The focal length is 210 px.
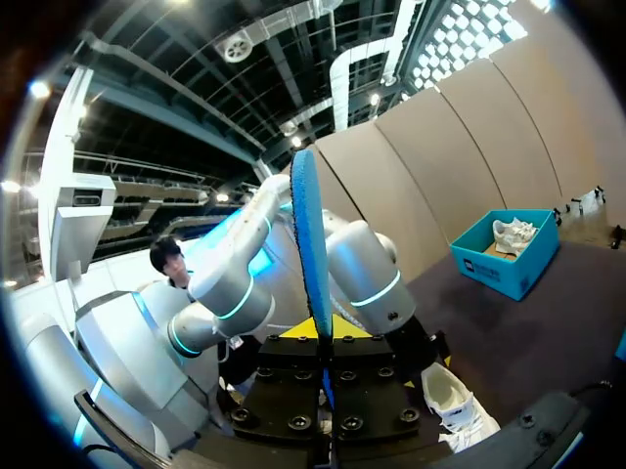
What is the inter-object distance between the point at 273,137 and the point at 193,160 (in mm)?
2533

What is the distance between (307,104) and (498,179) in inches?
195.25

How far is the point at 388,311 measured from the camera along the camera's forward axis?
303 mm

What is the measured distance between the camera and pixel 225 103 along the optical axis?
3370mm

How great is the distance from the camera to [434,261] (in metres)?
1.857

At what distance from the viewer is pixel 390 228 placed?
175.0 cm

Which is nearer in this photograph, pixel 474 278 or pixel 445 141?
pixel 474 278

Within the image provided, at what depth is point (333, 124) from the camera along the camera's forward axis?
5.563 m

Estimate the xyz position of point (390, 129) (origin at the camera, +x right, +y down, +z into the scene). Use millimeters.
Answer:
(632, -1098, 1755)

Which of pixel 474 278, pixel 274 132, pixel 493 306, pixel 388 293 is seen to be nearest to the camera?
pixel 388 293

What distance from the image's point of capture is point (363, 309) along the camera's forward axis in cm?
31.3

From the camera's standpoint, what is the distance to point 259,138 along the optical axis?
17.633ft

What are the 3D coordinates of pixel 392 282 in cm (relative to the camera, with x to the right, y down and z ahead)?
(10.3, 6.6, 30.6)

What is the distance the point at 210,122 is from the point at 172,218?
10.929ft

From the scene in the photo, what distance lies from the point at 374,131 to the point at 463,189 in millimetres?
1048

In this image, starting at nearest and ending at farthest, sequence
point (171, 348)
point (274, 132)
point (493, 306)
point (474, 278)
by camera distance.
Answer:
point (171, 348), point (493, 306), point (474, 278), point (274, 132)

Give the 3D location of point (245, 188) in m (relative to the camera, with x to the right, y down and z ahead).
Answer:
(-2.784, -1.785, 6.472)

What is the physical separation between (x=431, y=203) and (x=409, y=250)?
547 millimetres

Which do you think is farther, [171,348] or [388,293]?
[171,348]

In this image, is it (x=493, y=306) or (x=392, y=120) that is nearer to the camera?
(x=493, y=306)

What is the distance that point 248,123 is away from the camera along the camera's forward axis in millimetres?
4534

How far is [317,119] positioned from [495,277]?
6.280m

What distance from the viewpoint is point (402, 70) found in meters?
4.186
